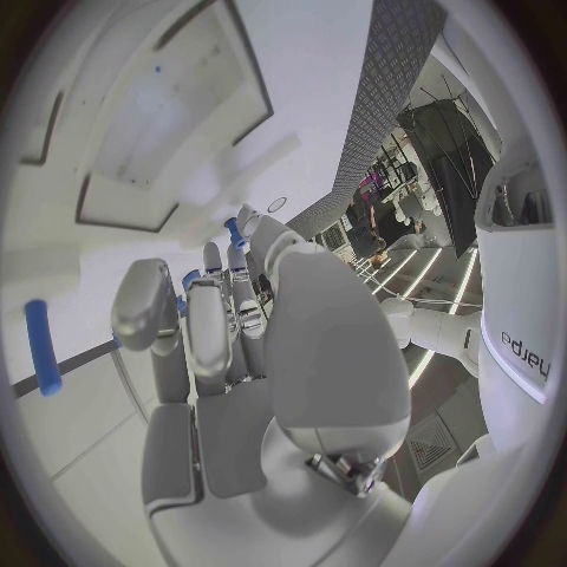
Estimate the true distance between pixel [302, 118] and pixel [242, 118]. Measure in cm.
5.4 cm
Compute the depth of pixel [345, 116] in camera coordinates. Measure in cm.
8.7 cm
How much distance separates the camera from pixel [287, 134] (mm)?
82 mm
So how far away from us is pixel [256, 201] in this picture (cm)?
12.9 cm
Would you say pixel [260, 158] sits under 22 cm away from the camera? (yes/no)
yes
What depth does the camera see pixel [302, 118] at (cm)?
7.6 cm
